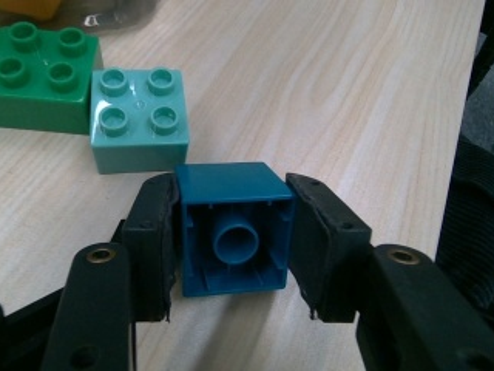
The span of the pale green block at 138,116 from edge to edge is 1.3 inches.
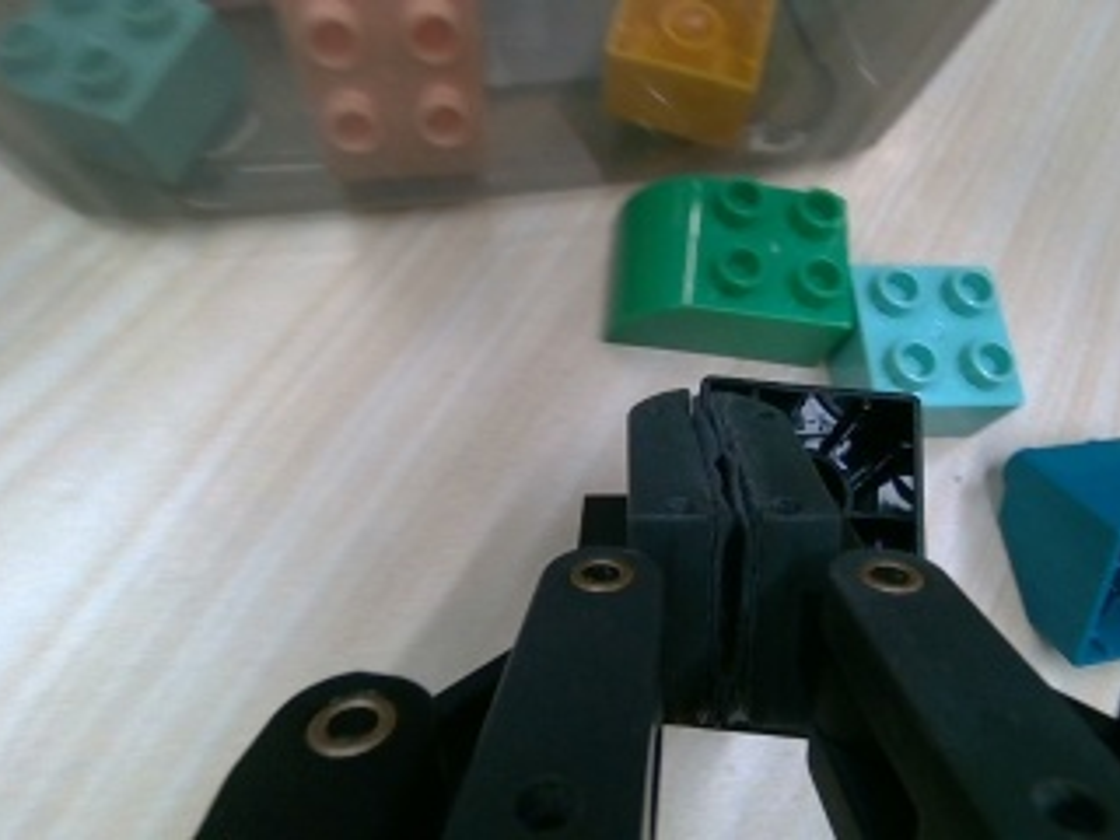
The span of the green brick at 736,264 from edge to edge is 2.0 inches.
